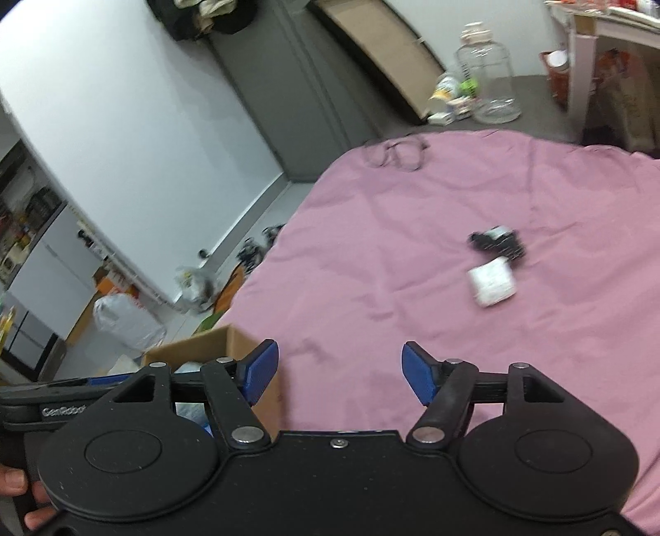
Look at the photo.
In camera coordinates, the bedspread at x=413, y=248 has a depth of 0.38 metres.
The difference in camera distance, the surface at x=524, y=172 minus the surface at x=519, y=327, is 0.11 metres.
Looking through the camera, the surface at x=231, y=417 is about 0.06 metres away.
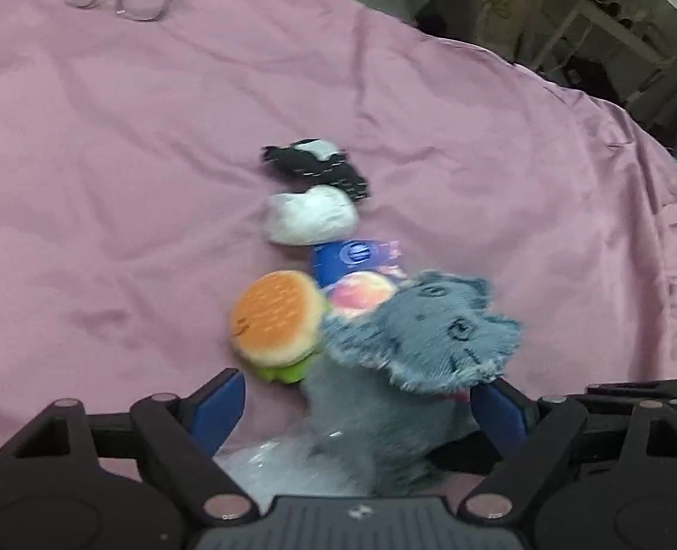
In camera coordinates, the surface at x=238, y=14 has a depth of 0.34 metres.
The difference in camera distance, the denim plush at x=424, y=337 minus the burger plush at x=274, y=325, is -0.06 metres.
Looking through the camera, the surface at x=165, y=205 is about 0.25 metres away.
